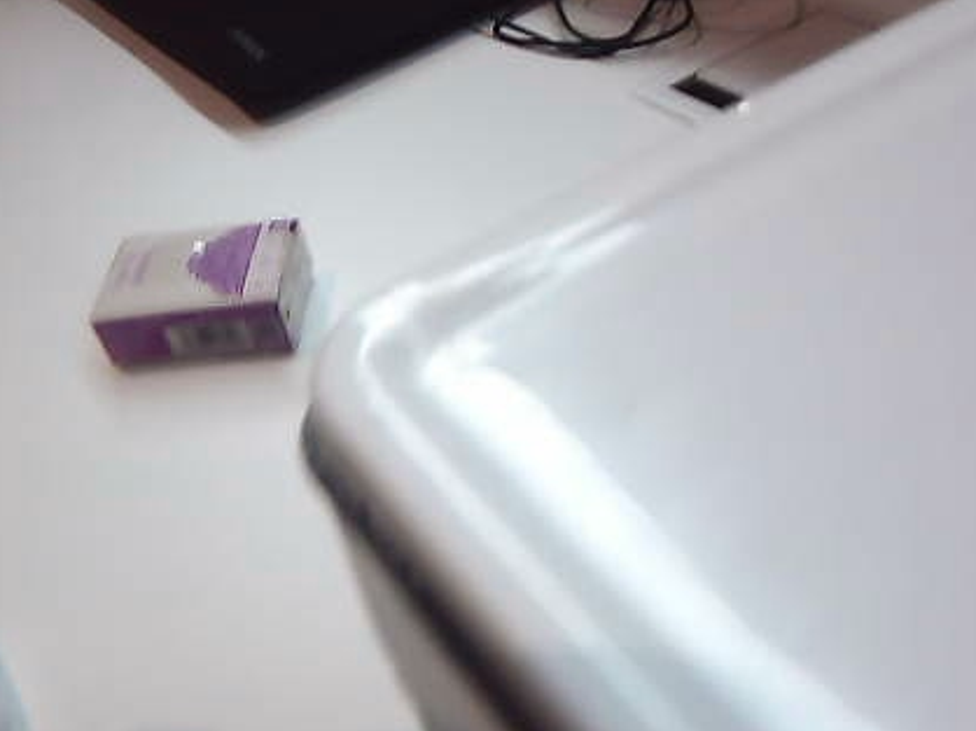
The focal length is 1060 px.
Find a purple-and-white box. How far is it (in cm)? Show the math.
Position in the image: (220, 293)
Opposite edges: (97, 302), (308, 283)
Apparent span = √((308 - 97)² + (302 - 283)²) = 212 px
Actual span ≈ 8.1 cm
Depth = focal length × actual span / apparent span = 1060 × 8.1 / 212 = 40.5 cm
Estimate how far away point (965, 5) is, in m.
0.17
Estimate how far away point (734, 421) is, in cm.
11.8
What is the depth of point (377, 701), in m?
0.29
